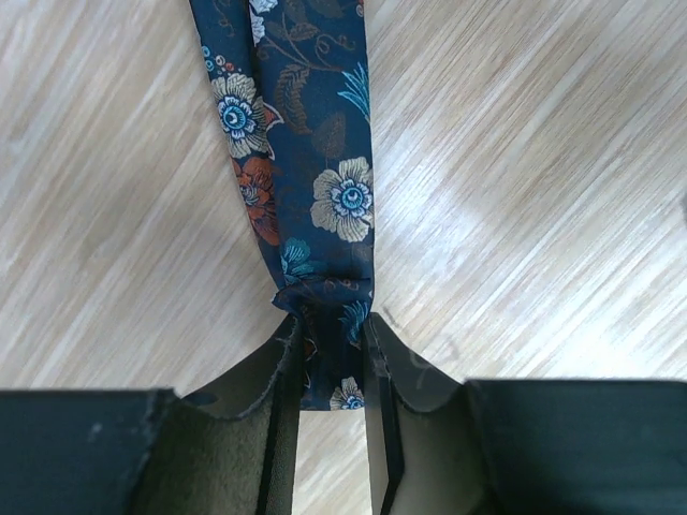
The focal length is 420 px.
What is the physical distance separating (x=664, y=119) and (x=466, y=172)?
0.070 meters

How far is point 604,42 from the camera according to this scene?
131 mm

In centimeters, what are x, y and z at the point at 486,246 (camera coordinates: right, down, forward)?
(5.1, -0.5, 15.0)

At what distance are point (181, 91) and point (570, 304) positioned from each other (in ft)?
0.510

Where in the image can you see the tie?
[310, 160]

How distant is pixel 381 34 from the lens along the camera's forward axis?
124 mm

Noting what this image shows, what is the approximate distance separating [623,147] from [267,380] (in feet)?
0.464

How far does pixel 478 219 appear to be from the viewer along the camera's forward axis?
0.481 feet

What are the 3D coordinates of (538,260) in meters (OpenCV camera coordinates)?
(0.071, 0.000, 0.154)

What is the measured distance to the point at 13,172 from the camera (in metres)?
0.126

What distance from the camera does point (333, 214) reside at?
0.421 feet

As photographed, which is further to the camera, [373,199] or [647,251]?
[647,251]

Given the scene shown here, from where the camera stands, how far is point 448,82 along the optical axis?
5.15 inches

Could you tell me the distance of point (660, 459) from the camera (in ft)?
0.101

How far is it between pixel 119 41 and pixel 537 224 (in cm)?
14.5

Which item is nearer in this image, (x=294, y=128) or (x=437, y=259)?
(x=294, y=128)

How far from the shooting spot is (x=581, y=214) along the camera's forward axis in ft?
0.491
